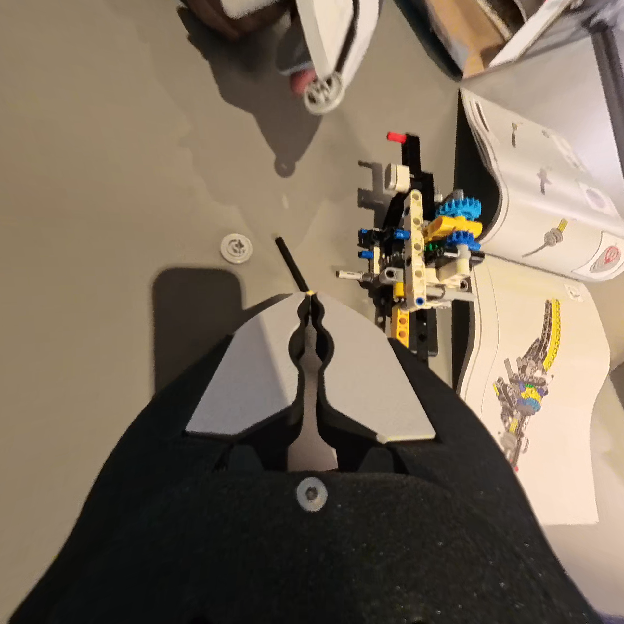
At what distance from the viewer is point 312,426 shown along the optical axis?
0.15m

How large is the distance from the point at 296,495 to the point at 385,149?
0.768ft

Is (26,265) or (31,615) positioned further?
(26,265)

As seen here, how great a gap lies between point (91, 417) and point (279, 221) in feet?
0.48

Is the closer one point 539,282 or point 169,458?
point 169,458

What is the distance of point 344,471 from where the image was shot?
154 mm

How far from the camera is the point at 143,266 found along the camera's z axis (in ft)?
0.48

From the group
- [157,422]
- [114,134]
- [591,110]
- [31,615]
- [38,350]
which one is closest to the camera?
[31,615]

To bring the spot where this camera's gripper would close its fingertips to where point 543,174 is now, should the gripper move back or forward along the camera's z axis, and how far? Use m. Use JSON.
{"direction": "forward", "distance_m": 0.061}

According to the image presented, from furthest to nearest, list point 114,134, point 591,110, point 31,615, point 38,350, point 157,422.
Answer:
point 591,110 > point 114,134 > point 38,350 > point 157,422 > point 31,615

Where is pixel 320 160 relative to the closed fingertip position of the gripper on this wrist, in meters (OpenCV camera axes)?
(0.007, -0.101, 0.044)

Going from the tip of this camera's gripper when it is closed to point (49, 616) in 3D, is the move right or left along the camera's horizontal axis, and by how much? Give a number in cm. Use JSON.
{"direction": "left", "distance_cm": 3.7}

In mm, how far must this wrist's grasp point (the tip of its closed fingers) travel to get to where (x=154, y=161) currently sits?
125

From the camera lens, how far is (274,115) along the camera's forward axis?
0.606ft

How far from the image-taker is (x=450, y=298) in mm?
152

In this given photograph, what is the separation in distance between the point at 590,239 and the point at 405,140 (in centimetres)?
15.6

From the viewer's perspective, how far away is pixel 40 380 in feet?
0.41

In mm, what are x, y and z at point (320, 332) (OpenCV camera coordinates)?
(3, 8, 101)

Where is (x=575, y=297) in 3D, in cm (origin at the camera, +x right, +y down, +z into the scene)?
(21.3, -1.1, 21.2)

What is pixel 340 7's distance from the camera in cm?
10.1

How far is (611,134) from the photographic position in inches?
11.65

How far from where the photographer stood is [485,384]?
183 mm

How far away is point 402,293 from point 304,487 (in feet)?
0.40

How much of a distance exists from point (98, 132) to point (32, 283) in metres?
0.09

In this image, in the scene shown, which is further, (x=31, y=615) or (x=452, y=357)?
(x=452, y=357)

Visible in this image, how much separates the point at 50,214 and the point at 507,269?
298mm

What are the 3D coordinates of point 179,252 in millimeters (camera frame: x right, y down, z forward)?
(-77, -35, 152)
